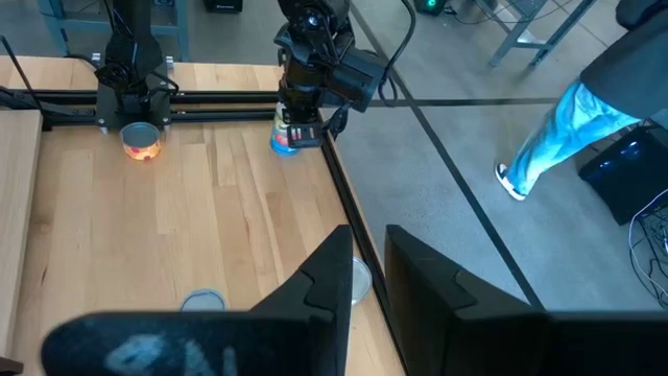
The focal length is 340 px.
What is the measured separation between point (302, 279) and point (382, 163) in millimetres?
1955

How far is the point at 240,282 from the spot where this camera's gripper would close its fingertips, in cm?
48.3

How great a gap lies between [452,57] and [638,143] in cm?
150.3

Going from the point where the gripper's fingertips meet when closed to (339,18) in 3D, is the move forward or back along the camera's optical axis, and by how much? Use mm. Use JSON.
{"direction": "forward", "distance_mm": 298}

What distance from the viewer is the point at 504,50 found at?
9.968 ft

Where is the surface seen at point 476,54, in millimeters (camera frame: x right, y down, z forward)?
(1337, -1227, 3159)

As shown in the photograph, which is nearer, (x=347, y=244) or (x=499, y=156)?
(x=347, y=244)

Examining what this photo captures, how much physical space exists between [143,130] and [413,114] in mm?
2003

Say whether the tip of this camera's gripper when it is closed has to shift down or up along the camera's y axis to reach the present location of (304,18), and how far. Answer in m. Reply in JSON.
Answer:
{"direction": "up", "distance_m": 0.215}

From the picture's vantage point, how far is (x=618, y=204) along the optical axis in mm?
2276

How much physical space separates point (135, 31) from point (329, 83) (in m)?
0.32

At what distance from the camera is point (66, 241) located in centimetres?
50.7

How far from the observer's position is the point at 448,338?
0.06 meters

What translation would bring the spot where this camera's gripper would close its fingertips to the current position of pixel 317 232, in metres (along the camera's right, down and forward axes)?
(-0.040, 0.068, 0.527)

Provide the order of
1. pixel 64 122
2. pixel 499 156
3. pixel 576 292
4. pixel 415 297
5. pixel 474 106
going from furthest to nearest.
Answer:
pixel 474 106
pixel 499 156
pixel 576 292
pixel 64 122
pixel 415 297

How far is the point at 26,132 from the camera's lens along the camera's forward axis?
1.773 ft

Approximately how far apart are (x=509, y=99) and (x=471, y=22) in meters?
1.20

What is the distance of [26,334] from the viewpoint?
432 mm

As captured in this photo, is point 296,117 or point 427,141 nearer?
point 296,117

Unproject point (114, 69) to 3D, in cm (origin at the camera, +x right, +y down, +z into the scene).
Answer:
(-36.4, -19.3, 55.7)

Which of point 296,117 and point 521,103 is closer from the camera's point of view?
point 296,117

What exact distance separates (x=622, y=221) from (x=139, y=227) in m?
2.85

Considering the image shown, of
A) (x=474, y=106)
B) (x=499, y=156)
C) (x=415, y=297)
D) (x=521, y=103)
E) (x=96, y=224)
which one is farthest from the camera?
(x=521, y=103)

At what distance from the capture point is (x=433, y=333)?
69mm

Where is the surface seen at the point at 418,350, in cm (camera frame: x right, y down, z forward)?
(2.0, 3.8, 7.8)

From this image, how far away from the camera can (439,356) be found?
2.63 inches

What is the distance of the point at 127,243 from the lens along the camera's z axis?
0.53m
